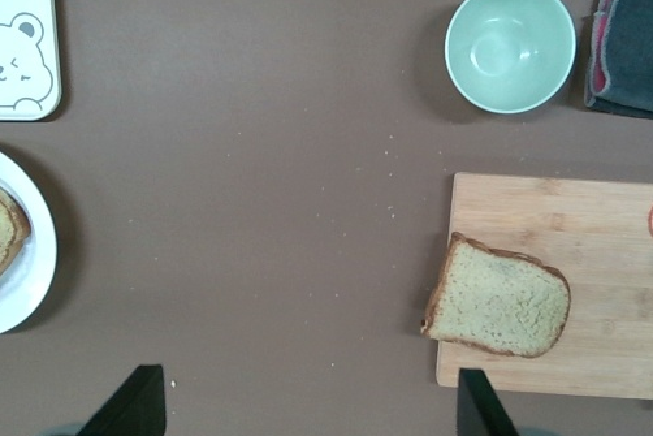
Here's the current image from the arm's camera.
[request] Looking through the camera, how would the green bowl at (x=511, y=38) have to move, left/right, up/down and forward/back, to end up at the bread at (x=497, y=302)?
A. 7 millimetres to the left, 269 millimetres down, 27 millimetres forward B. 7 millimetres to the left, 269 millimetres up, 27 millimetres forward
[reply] A
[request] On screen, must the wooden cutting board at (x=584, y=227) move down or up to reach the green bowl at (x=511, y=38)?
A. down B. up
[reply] B
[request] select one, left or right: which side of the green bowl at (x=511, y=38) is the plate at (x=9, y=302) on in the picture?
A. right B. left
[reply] B
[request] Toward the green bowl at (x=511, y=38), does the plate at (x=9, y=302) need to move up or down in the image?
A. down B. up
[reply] B
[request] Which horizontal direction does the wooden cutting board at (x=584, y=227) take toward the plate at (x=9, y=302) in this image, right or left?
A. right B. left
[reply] B
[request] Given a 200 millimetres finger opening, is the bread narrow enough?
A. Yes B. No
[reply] A
